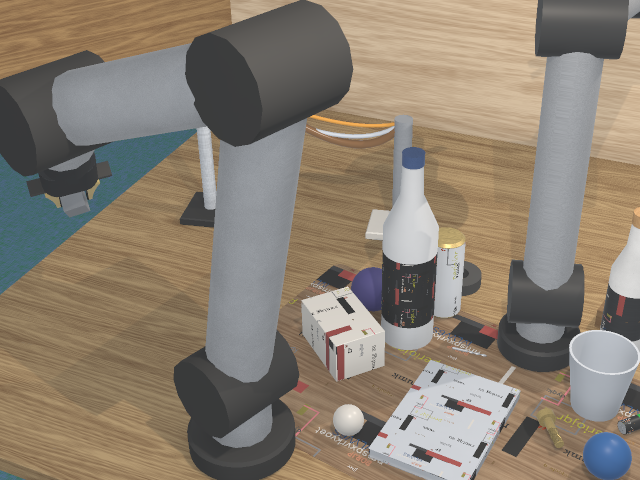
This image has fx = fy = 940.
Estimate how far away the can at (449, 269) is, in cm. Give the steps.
Real size ≈ 13.8 cm
Edge pixels: (447, 317), (452, 228)
Size in pixels = sqrt((452 - 447)^2 + (317 - 228)^2) = 89 px
Depth = focal length * real size / size in pixels = 940 * 13.8 / 89 = 145.8 cm
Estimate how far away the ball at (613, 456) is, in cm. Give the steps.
Real size ≈ 5.5 cm
Edge pixels: (583, 456), (631, 456)
Size in pixels = 631 - 583 = 48 px
Depth = focal length * real size / size in pixels = 940 * 5.5 / 48 = 107.7 cm
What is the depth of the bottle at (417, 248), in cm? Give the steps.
Real size ≈ 7.3 cm
Edge pixels: (383, 247), (437, 249)
Size in pixels = sqrt((437 - 383)^2 + (249 - 247)^2) = 54 px
Depth = focal length * real size / size in pixels = 940 * 7.3 / 54 = 127.1 cm
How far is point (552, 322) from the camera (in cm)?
127.5
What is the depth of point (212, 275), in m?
1.01
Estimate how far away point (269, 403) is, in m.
1.13
